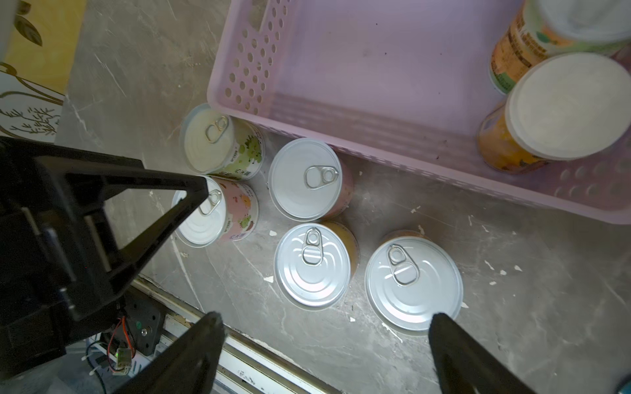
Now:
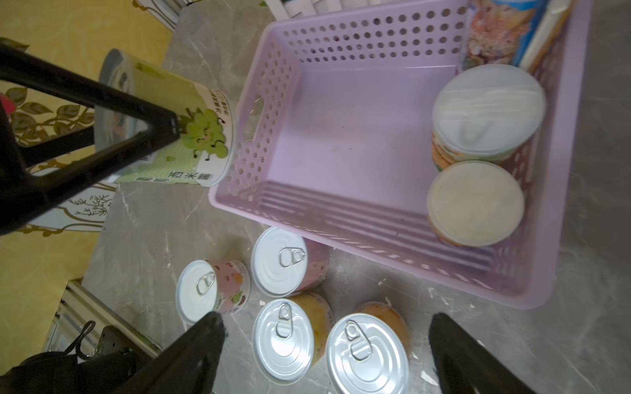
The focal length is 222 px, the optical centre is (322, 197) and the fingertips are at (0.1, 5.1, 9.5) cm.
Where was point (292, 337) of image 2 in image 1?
[323, 263]
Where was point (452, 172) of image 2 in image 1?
[549, 67]
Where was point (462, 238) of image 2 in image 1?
[552, 149]
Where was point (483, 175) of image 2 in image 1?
[592, 70]
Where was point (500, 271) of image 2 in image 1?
[566, 193]
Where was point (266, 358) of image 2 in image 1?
[290, 285]
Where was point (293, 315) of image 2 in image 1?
[324, 241]
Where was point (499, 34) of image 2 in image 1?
out of view
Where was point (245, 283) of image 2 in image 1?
[253, 208]
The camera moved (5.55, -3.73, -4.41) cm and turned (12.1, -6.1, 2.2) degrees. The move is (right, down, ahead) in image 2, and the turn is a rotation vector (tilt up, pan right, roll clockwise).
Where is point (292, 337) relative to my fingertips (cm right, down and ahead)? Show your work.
Match in image 1: (323, 263)
Lens distortion: small
Corrected for the turn = (323, 263) rotated by (-12.1, 6.1, -2.2) degrees = (352, 318)
Shift in x = 352 - 292 = 60 px
Pixels from centre = 352 - 322 = 30 px
Depth = (focal length * move right - pixels from centre * move ahead) / shift = (222 * 5.55 - 30 * (-4.41)) / 60 = (1232.1 - (-132.3)) / 60 = 1364.4 / 60 = 22.7 cm
Right of the camera ~ -3.1 cm
Down from the camera ~ 13.3 cm
From the fingertips = (right, down, depth) - fingertips = (-3.1, 13.3, 22.7) - (0.1, 5.1, 9.5) = (-3.2, 8.2, 13.2) cm
Between the fingers? no
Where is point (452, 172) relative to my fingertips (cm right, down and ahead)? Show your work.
Match in image 1: (549, 67)
Lens distortion: small
Corrected for the turn = (549, 67) rotated by (-12.1, 6.1, -2.2) degrees = (570, 104)
Shift in x = 570 - 452 = 118 px
Pixels from centre = 570 - 322 = 248 px
Depth = (focal length * move right - pixels from centre * move ahead) / shift = (222 * 5.55 - 248 * (-4.41)) / 118 = (1232.1 - (-1093.68)) / 118 = 2325.78 / 118 = 19.7 cm
Right of the camera = (x - centre x) * depth / focal length = (452 - 322) * 19.7 / 222 = 11.5 cm
Down from the camera = (y - centre y) * depth / focal length = (172 - 197) * 19.7 / 222 = -2.2 cm
From the fingertips = (right, down, depth) - fingertips = (11.5, -2.2, 19.7) - (0.1, 5.1, 9.5) = (11.4, -7.3, 10.2) cm
Between the fingers? no
